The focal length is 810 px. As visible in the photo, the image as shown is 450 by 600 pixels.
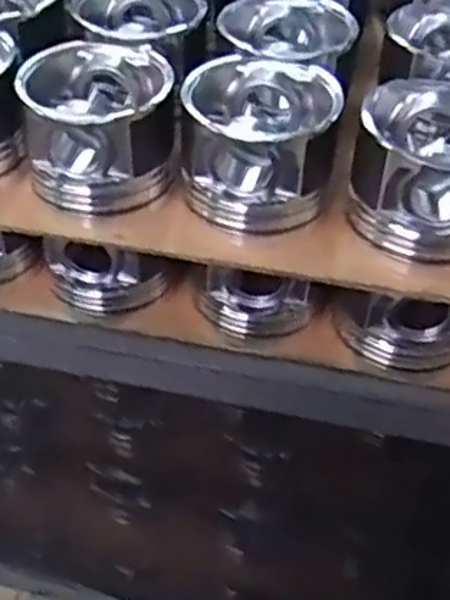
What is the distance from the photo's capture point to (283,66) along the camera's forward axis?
610mm

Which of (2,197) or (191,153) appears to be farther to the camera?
(2,197)

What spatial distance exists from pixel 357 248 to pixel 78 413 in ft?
1.219

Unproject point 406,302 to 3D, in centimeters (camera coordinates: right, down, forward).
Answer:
(13.2, 0.2, 59.4)

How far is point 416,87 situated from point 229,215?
166mm

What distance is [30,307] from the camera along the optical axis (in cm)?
70.0

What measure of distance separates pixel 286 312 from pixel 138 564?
0.426m

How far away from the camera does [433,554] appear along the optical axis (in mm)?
812

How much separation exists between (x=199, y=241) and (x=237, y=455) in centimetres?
29.7

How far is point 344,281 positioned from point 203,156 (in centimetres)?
13.5

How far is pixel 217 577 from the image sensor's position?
35.28 inches

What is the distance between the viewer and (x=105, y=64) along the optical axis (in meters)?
0.616

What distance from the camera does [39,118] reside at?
21.61 inches

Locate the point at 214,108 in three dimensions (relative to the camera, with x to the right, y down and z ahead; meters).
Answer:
(-0.008, -0.149, 0.625)

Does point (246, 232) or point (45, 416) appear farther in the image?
point (45, 416)

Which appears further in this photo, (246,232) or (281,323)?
(281,323)

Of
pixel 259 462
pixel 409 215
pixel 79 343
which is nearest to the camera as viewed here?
pixel 409 215

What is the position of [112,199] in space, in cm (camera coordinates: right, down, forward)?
(-8.5, -7.6, 60.5)

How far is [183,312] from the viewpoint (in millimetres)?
693

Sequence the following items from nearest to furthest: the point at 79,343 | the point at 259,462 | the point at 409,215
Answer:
the point at 409,215 → the point at 79,343 → the point at 259,462

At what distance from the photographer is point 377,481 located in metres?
0.799

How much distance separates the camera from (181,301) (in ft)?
2.285

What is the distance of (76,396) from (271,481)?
0.699 ft
